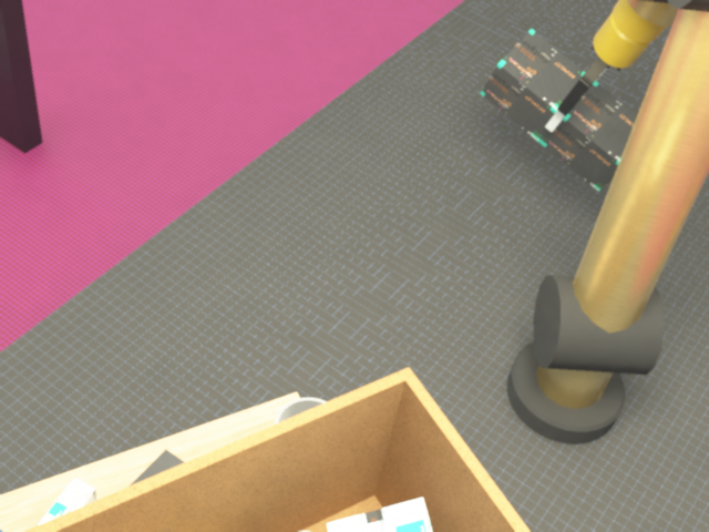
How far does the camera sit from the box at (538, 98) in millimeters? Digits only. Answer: 1246
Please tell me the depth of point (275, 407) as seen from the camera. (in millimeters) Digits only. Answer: 1163
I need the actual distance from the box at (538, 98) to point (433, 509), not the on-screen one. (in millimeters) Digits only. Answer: 546
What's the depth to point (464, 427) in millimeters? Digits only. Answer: 1177
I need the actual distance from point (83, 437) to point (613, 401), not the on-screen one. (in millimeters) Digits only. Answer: 614
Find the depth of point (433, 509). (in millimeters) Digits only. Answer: 974
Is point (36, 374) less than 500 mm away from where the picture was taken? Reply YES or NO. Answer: NO
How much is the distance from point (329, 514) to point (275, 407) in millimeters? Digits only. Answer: 153
